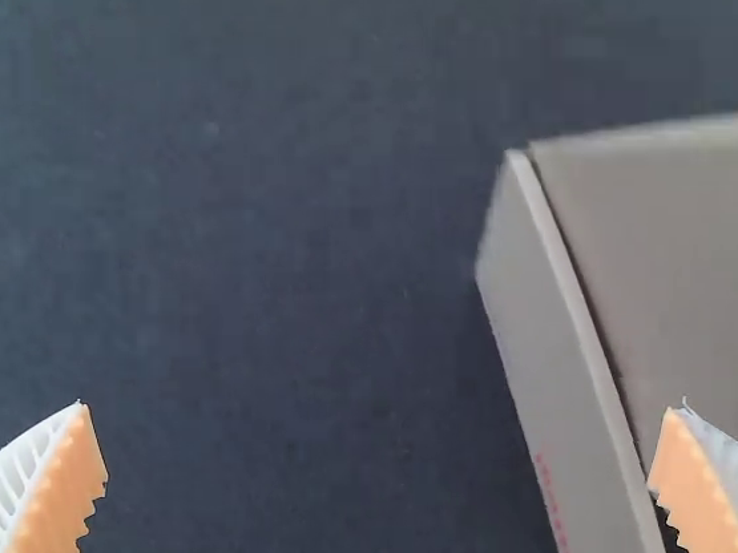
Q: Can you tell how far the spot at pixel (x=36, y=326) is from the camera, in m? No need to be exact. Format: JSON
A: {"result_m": 0.28}
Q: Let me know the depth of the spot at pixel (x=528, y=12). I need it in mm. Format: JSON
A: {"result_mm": 348}
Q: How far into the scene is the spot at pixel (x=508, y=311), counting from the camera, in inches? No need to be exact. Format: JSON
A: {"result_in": 10}
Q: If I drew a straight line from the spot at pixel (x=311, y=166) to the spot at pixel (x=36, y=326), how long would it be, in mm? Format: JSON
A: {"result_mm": 137}
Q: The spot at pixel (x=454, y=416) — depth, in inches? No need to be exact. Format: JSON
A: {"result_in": 11}
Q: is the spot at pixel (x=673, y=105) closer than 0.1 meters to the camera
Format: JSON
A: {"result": false}
